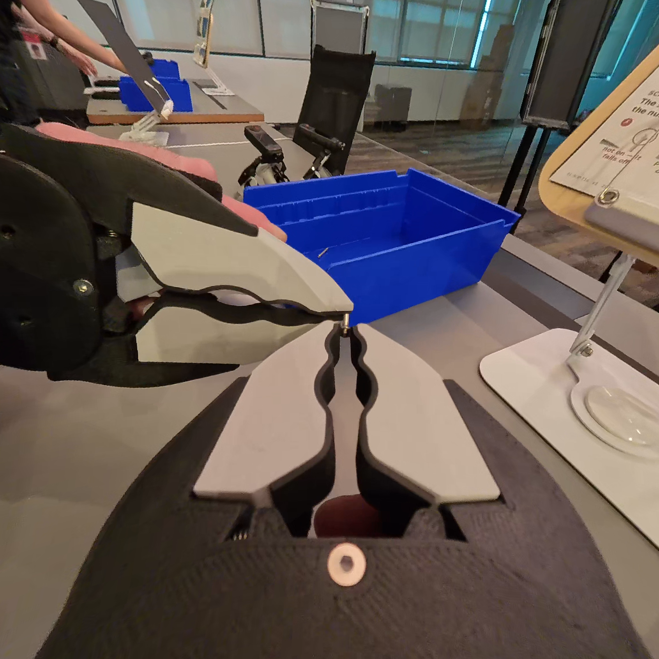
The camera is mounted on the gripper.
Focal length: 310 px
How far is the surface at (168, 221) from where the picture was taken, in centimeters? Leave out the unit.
11.6
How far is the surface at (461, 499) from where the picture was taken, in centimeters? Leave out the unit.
6.1
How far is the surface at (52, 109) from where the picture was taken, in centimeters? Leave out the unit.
186.9
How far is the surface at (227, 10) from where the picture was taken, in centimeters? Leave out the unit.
392.1
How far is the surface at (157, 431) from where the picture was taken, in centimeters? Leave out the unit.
26.6
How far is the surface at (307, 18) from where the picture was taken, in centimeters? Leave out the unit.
424.6
